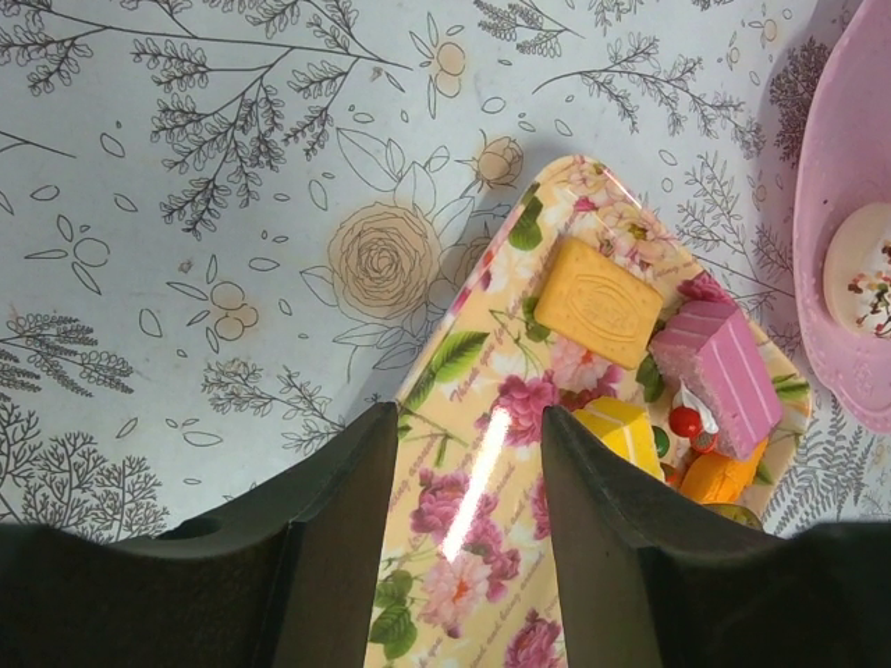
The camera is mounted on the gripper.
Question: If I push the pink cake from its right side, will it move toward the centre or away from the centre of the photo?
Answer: toward the centre

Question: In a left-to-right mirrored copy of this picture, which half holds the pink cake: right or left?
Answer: left

